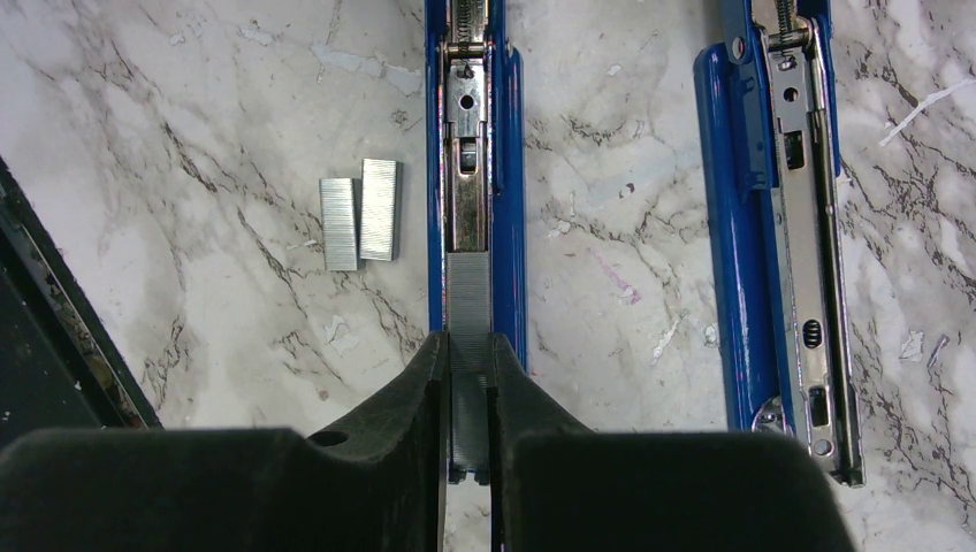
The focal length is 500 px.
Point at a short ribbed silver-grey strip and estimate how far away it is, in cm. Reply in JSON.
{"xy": [336, 189], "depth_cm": 17.5}
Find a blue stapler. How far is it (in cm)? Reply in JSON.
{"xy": [763, 74], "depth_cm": 13.9}
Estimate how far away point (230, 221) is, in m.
0.187
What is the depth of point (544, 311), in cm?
18.3
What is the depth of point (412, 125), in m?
0.176
